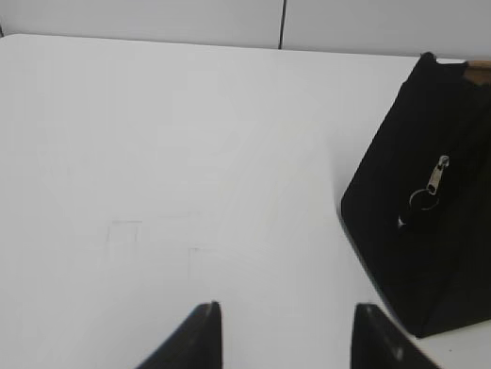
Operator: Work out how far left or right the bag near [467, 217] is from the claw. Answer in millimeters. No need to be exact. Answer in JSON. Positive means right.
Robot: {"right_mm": 125}
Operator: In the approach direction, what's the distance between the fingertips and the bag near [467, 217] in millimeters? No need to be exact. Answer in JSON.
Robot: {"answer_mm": 197}
